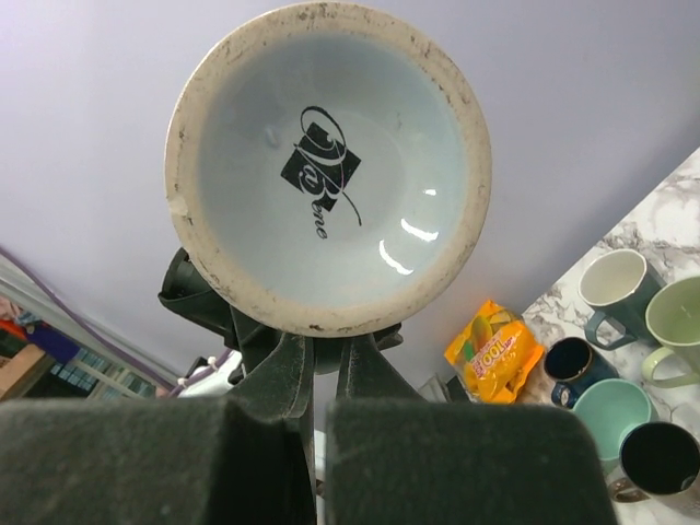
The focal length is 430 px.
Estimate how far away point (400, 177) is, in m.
0.116
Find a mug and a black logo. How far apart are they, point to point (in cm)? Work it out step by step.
Mug: at (618, 284), depth ≈ 51.0 cm
Black logo: at (322, 164), depth ≈ 11.6 cm
Offset in the image plane ≈ 33.1 cm
Depth offset = 51.0 − 11.6 = 39.4 cm
Straight-line distance = √(offset in the image plane² + depth offset²) = √(33.1² + 39.4²) = 51.5 cm
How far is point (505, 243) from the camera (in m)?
0.749
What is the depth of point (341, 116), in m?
0.113
